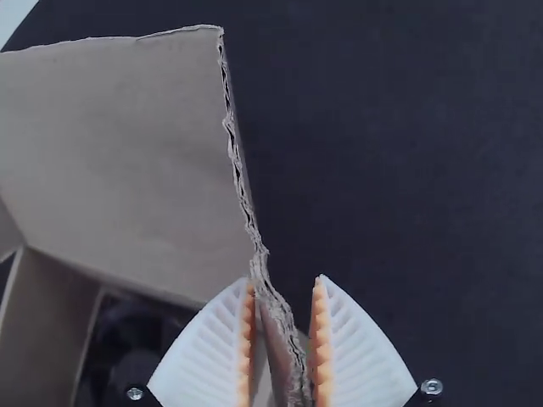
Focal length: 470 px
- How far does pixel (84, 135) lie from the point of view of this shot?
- 16.4cm from the camera.
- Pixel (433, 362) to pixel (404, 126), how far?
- Approximately 16.7cm.
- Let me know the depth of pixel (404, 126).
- It's roughly 32.2cm from the lens.
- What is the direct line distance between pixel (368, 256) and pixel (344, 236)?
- I get 2.2cm.
